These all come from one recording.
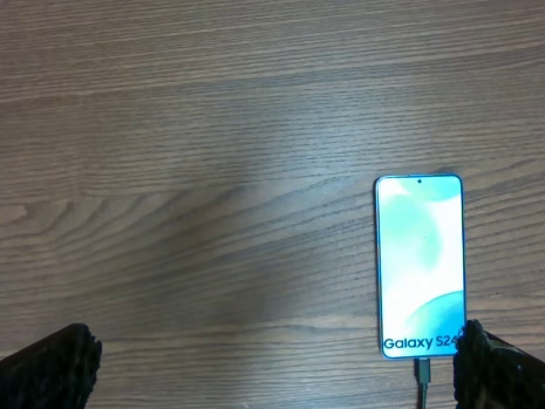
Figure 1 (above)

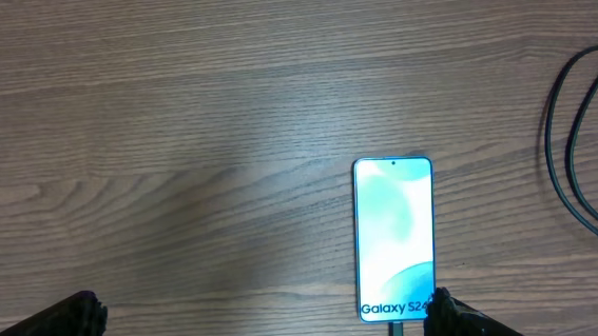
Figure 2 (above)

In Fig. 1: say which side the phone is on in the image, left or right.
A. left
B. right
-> B.
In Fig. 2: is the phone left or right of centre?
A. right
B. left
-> A.
